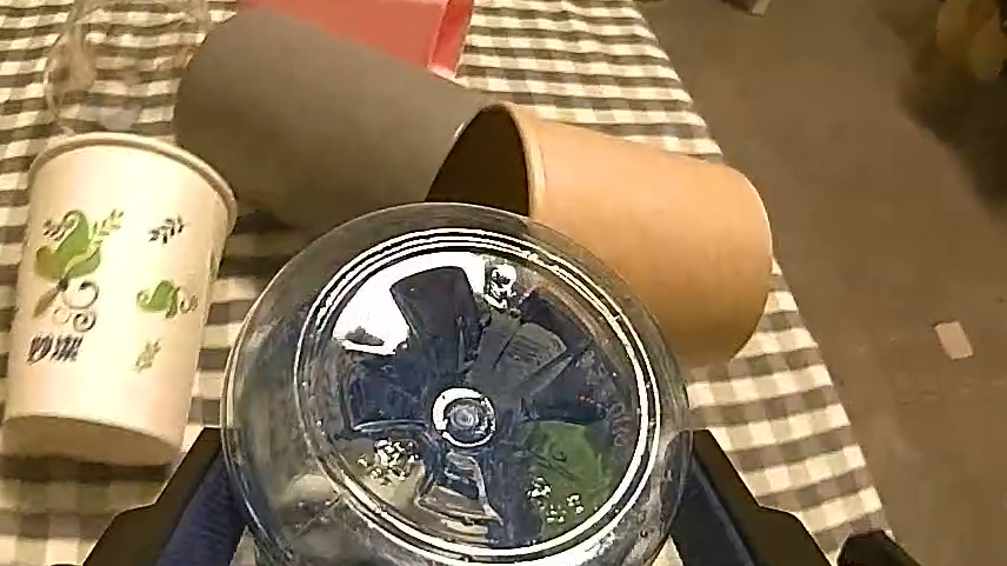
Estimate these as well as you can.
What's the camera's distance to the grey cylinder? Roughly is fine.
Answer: Its depth is about 23 cm.
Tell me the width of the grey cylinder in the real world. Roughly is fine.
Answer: The grey cylinder: about 6 cm.
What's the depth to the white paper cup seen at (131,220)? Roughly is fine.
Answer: The camera is 19 cm from the white paper cup seen at (131,220).
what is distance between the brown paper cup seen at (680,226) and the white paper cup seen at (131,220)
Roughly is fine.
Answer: Best guess: 16 cm.
